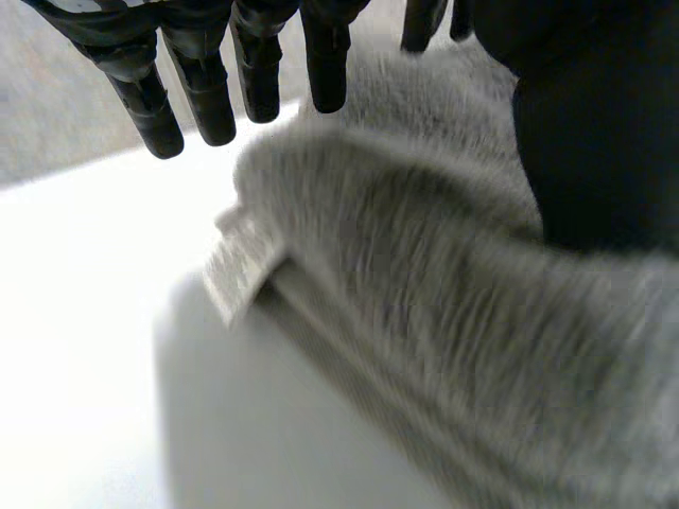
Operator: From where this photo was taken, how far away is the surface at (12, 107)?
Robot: The depth is 51 cm.
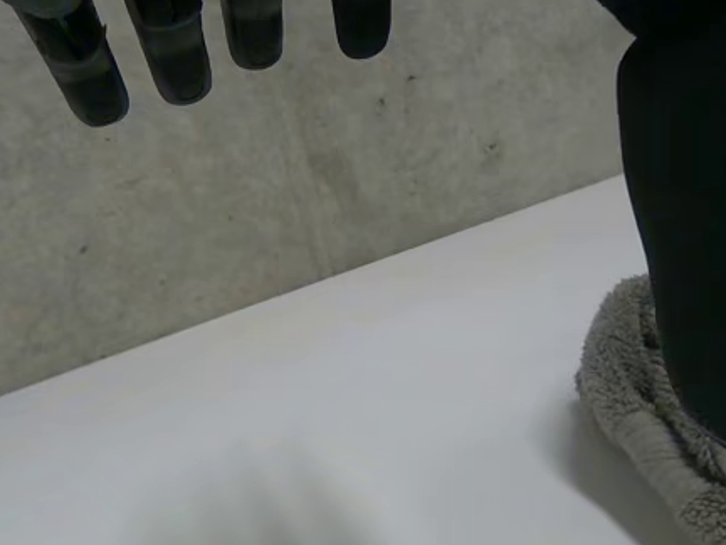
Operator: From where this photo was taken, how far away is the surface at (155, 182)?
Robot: The depth is 60 cm.
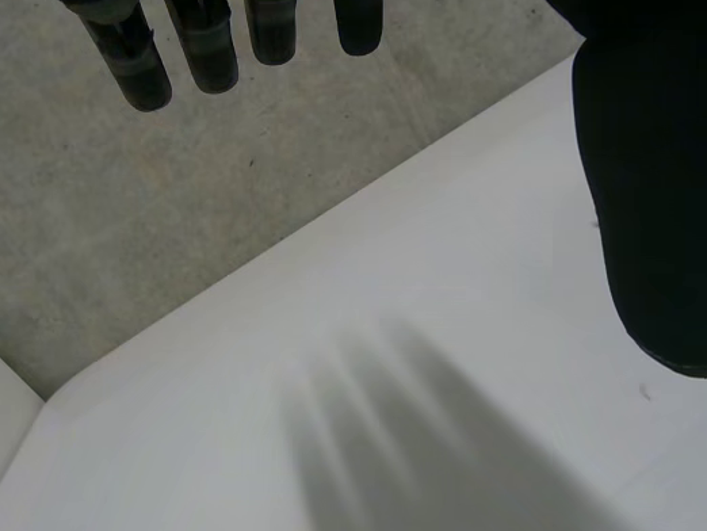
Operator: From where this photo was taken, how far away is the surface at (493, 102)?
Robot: The depth is 70 cm.
